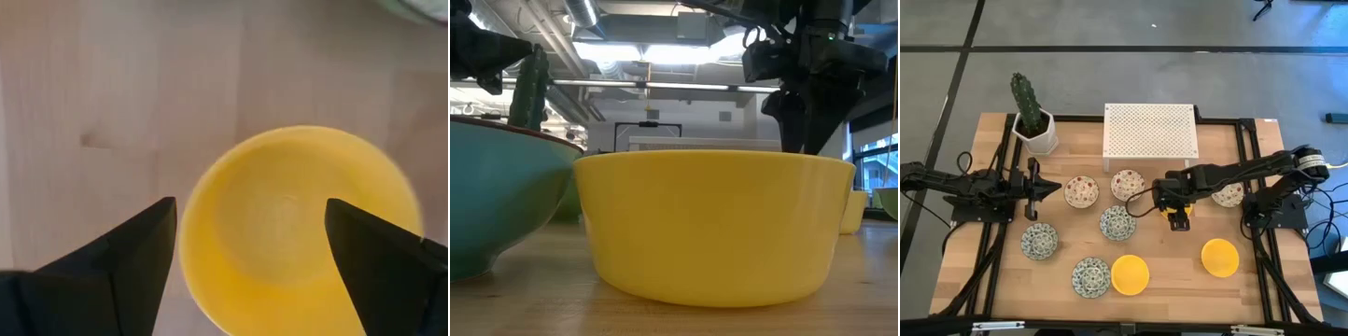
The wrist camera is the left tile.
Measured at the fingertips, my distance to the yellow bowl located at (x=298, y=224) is 87 millimeters.
